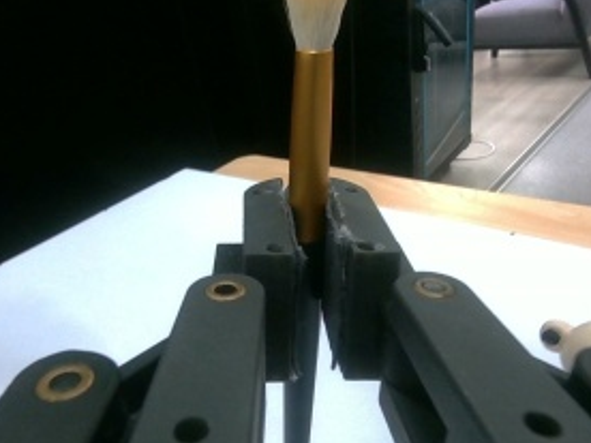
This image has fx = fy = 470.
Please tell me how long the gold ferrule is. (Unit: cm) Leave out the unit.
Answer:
4.1
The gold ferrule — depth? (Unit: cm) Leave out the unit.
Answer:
9.9
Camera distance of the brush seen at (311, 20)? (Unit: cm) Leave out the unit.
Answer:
9.3
